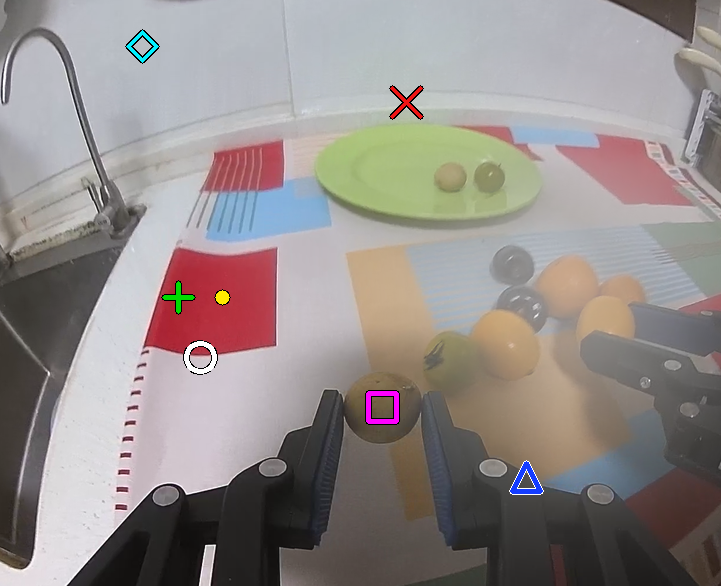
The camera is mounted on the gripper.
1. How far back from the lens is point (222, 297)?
226 millimeters
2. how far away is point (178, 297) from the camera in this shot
217 millimeters
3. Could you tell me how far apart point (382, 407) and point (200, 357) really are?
131 millimeters
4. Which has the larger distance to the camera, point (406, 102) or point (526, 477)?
point (406, 102)
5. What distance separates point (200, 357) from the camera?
192 millimeters
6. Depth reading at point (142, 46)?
288 millimeters
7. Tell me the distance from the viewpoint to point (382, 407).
107 millimeters
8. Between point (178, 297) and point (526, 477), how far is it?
221 millimeters
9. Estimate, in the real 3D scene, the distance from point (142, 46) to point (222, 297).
342 millimeters
